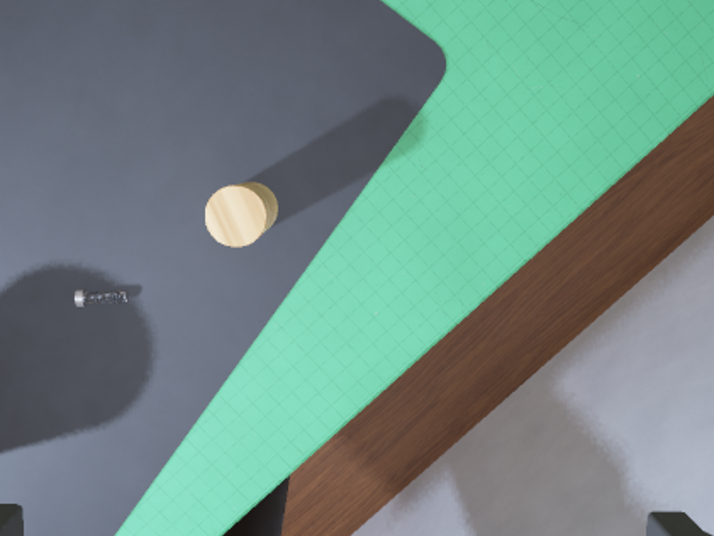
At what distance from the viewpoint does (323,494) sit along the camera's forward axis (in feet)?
4.289

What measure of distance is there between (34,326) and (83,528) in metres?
0.112

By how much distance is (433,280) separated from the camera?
1.361 ft

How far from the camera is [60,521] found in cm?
42.6

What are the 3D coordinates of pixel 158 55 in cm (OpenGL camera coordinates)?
(-9.8, 10.5, -39.6)

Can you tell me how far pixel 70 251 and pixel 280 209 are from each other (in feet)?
0.360

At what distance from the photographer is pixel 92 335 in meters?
0.413

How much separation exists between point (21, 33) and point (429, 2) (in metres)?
0.202

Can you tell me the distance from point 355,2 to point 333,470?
1020 millimetres

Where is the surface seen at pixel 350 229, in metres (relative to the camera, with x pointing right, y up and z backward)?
(-0.003, 0.020, -0.411)

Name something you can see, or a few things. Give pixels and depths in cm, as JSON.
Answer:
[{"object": "cylinder", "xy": [241, 212], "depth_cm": 34.2}, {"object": "bolt", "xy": [99, 297], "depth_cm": 40.4}]

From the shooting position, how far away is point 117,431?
0.420 meters

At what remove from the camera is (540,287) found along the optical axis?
4.170ft

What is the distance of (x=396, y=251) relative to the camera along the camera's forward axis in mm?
413

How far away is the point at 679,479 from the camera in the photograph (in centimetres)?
79.6
